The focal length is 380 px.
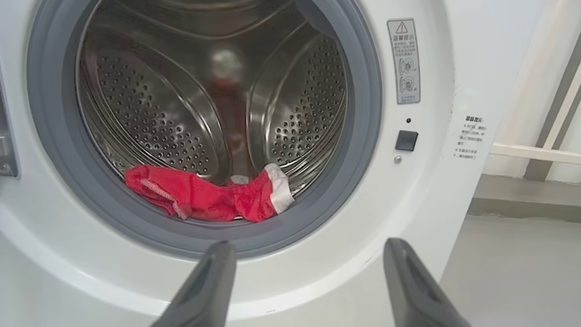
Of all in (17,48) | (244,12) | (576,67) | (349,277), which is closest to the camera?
(17,48)

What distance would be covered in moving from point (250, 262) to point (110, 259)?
0.157 meters

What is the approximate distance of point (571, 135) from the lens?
1.534 metres

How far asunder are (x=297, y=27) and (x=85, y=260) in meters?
0.487

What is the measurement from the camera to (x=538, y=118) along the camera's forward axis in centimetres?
152.7

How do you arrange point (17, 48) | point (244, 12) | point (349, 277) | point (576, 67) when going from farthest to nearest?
point (576, 67), point (244, 12), point (349, 277), point (17, 48)

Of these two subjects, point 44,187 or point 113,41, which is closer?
point 44,187

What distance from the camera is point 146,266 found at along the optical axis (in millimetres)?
436

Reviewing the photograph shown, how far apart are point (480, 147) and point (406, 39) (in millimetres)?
141

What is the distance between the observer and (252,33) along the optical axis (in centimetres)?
70.0

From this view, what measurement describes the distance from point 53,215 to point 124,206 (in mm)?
71

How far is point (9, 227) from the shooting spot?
390 millimetres

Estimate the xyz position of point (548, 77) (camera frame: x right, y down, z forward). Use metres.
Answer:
(0.999, -0.334, 1.473)

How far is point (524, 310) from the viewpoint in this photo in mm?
888

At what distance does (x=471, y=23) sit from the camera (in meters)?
0.363

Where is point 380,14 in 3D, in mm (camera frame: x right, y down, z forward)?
(84, -136, 371)

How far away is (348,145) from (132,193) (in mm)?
258

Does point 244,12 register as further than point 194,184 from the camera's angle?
Yes

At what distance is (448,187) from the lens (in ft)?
1.393

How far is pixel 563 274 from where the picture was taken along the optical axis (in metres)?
1.062

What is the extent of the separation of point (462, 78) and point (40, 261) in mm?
473

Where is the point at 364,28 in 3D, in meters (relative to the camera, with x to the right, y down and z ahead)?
(0.070, -0.124, 0.372)

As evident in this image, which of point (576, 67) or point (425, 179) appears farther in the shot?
point (576, 67)
